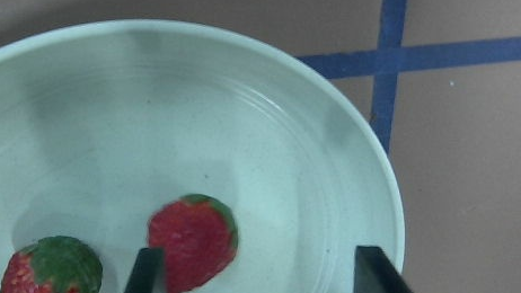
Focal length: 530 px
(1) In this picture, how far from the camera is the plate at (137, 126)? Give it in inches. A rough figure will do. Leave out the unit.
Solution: 7
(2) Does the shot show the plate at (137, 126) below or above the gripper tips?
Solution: above
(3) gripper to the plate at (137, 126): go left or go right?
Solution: left
